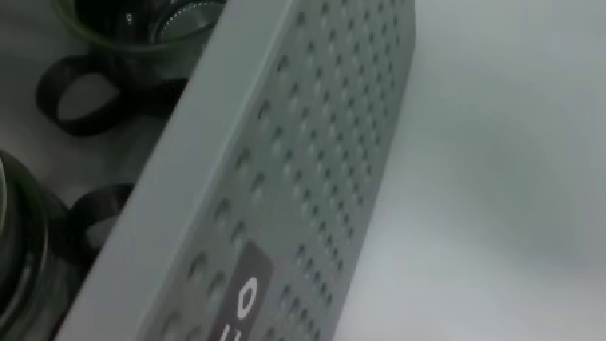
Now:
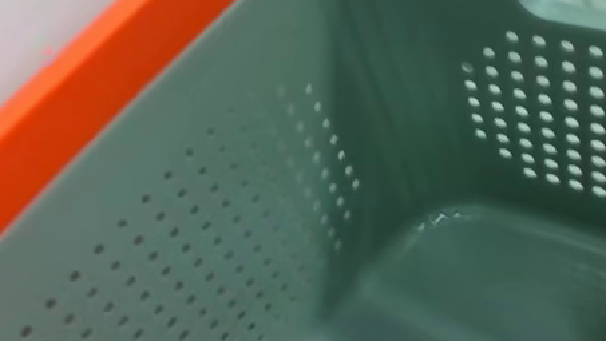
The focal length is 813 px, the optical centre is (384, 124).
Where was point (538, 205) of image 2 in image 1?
out of view
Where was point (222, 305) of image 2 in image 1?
out of view
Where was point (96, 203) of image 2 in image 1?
out of view
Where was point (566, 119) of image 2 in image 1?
out of view
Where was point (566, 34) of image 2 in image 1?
out of view
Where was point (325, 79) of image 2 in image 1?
out of view
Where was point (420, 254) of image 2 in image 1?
out of view
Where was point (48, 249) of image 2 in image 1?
out of view
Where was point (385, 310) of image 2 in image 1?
out of view
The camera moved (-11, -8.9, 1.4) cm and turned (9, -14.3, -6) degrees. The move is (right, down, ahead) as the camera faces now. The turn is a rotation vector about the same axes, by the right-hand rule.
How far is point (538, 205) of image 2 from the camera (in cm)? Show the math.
In image 1: out of view, so can't triangulate
Estimated depth ≈ 35.9 cm
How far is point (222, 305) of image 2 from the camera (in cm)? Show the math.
In image 1: out of view, so can't triangulate
Estimated depth ≈ 30.0 cm
